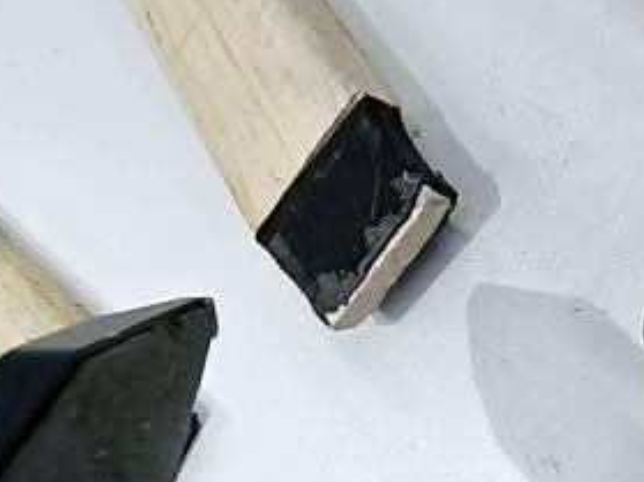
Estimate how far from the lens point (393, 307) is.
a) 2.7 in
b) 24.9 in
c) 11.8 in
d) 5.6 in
d

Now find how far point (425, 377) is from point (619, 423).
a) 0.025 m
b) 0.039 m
b

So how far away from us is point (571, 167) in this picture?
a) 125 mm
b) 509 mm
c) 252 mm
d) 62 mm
a

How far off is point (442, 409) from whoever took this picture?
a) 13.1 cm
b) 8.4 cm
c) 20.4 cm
a

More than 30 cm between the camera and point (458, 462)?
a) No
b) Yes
a

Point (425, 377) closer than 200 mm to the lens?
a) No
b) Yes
b

